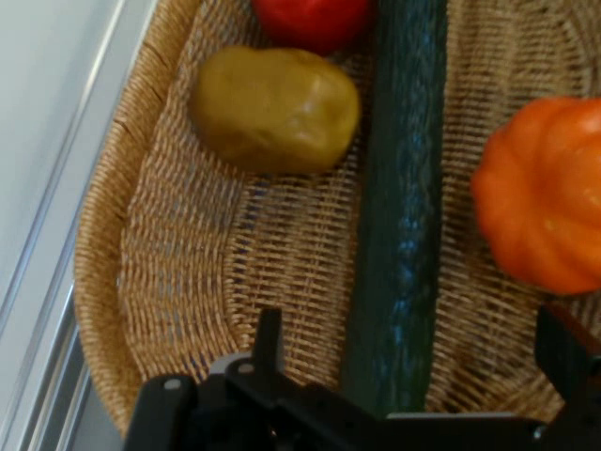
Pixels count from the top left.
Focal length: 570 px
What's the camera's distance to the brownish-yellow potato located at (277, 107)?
It's 27.3 cm away.
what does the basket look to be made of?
woven wicker or similar fiber
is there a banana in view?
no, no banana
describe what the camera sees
A black gripper is over a woven basket holding a long dark green cucumber, a brownish-yellow potato-like item, an orange pumpkin and a round red item.
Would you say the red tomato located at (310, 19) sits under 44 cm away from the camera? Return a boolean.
True
